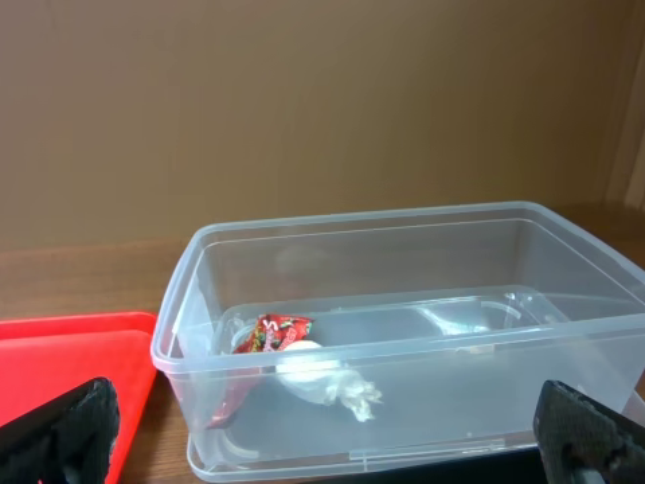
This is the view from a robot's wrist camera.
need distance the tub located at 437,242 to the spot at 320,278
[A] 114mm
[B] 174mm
A
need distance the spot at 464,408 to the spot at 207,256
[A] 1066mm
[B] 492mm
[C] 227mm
C
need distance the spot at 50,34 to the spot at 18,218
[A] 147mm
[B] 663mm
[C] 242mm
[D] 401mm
C
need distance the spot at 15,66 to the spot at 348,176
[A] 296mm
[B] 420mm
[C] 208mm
B
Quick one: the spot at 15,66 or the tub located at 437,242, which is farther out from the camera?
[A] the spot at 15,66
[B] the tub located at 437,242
A
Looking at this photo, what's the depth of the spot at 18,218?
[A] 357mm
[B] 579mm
B
